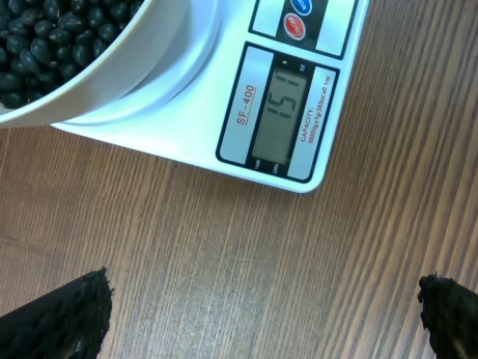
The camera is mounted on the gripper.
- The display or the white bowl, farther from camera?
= display
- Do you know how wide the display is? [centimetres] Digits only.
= 2.0
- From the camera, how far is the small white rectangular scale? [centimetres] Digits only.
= 18.7
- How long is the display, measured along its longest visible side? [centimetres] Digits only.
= 5.1
